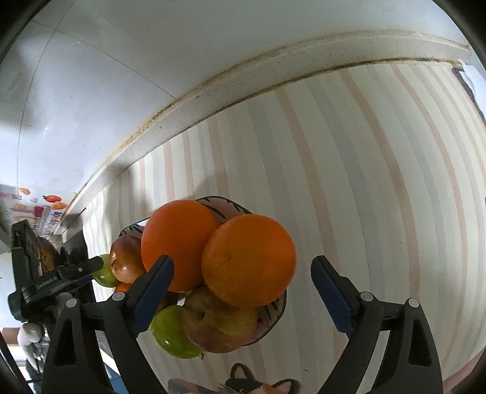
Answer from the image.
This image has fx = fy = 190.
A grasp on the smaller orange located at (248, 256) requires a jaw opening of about 5.9 cm.
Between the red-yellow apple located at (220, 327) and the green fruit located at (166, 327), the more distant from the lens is the green fruit.
